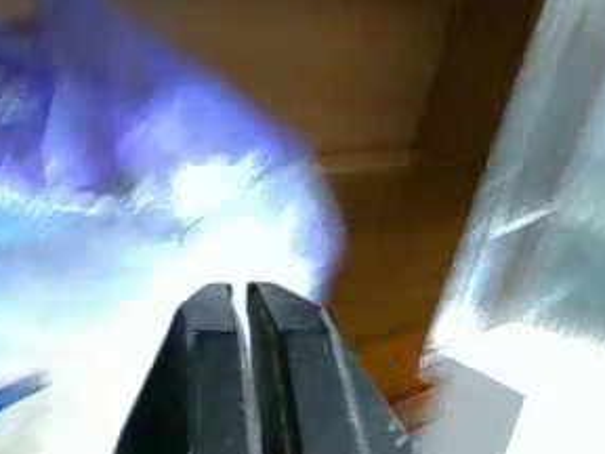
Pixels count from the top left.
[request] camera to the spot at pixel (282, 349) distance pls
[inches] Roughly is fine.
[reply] Around 3 in.
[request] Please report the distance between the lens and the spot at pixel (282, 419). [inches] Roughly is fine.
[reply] Around 3 in.
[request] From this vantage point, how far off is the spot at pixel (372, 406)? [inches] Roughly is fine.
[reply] Around 3 in.
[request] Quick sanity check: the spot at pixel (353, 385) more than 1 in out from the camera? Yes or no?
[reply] Yes.
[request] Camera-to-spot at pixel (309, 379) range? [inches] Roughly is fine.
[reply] Around 3 in.
